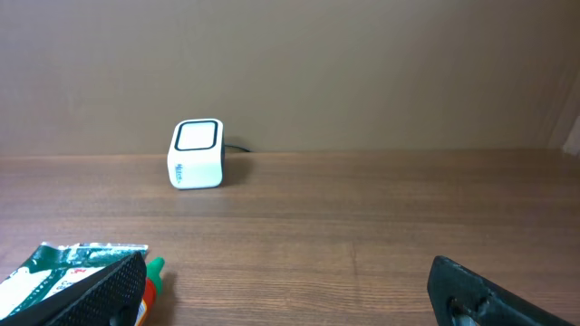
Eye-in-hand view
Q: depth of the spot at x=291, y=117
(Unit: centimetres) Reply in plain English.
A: The spot at x=291, y=117 is at a depth of 60.5 cm.
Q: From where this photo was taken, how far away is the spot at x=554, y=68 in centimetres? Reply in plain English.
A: The estimated depth of the spot at x=554, y=68 from the camera is 54.1 cm.
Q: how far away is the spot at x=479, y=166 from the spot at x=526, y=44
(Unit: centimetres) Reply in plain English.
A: The spot at x=479, y=166 lies at a distance from the spot at x=526, y=44 of about 23.1 cm.
